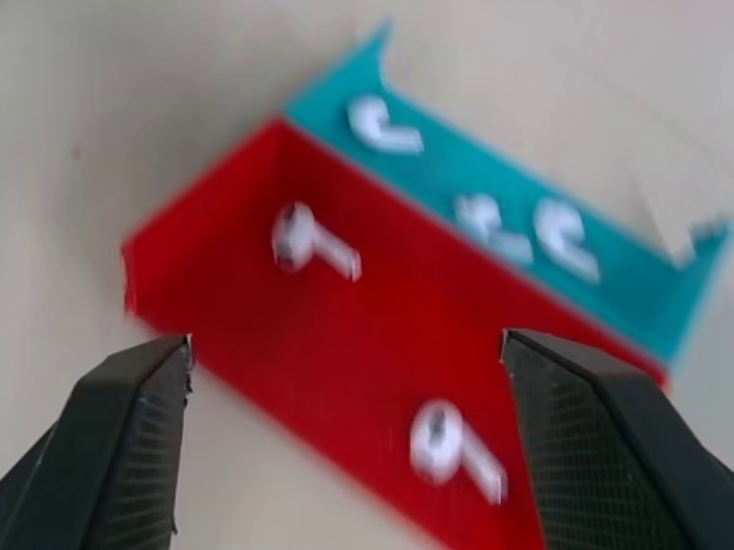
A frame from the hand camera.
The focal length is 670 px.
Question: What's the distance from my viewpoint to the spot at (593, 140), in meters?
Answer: About 0.330 m from the camera.

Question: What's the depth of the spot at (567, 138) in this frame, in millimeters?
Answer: The spot at (567, 138) sits about 327 mm away.

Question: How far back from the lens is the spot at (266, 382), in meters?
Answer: It's 0.219 m away.

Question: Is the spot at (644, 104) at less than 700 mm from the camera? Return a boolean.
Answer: True

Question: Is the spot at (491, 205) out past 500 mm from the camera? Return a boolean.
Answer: False

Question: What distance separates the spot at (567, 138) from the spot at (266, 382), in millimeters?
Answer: Roughly 194 mm in a straight line.

